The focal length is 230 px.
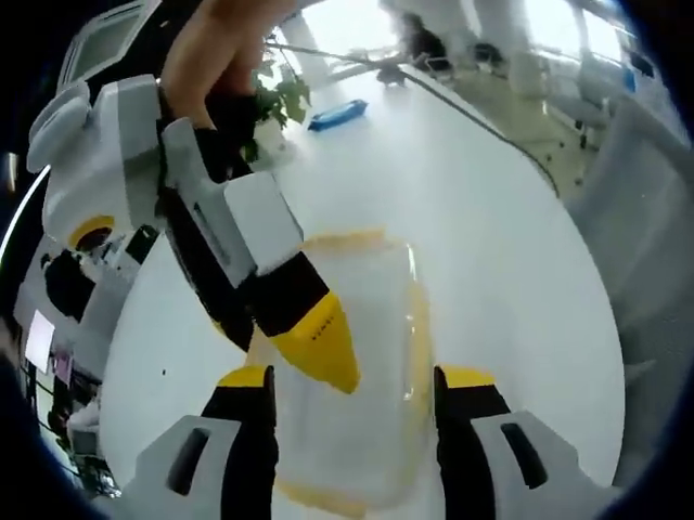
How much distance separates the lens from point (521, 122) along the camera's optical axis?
1.579m

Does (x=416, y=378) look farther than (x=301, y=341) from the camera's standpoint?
Yes

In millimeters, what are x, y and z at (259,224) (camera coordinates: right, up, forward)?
(-29, 11, 66)

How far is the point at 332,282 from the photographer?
0.244 meters

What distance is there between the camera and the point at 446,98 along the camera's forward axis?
47.6cm

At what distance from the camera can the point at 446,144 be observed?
33.0 centimetres

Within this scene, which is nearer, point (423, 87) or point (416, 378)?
point (416, 378)

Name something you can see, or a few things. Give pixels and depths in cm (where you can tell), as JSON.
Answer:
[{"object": "white table", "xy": [487, 239], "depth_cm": 20.5}, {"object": "dark cable", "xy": [476, 120]}, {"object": "clear plastic container", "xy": [363, 359]}, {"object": "potted plant", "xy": [282, 102], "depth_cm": 49.4}]

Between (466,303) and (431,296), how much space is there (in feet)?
0.109

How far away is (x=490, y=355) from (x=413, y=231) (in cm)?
15.2

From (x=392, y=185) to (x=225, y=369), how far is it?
32.5 centimetres

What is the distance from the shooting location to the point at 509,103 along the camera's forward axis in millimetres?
1838

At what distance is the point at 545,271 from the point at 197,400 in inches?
16.59

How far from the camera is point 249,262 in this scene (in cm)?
6.6

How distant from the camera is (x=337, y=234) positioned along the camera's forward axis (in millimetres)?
286

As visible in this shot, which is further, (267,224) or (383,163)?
(383,163)

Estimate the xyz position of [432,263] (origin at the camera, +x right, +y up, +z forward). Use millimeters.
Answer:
(75, -3, 215)

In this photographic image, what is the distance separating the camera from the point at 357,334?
19.9cm
